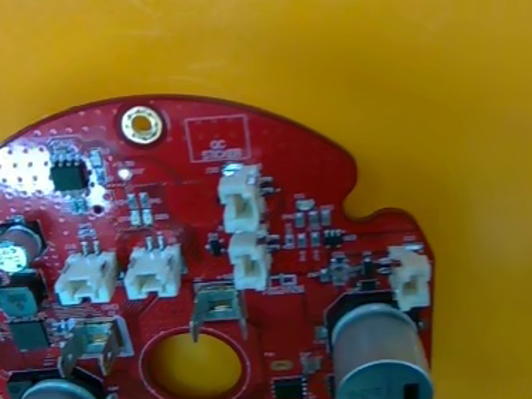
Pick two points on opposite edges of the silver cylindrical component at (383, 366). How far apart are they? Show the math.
Real span ≈ 1.5 cm
Edge pixels: (334, 369), (427, 364)
Span in the image = √((427 - 334)² + (369 - 364)²) = 93 px
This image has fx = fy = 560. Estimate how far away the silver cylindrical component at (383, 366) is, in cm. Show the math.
Distance = focal length × real span / span in the image = 560 × 1.5 / 93 = 9.0 cm
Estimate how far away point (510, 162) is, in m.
0.104
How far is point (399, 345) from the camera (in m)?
0.091
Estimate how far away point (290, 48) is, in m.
0.097
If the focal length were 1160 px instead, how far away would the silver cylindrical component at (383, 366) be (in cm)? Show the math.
Distance = focal length × real span / span in the image = 1160 × 1.5 / 93 = 18.7 cm
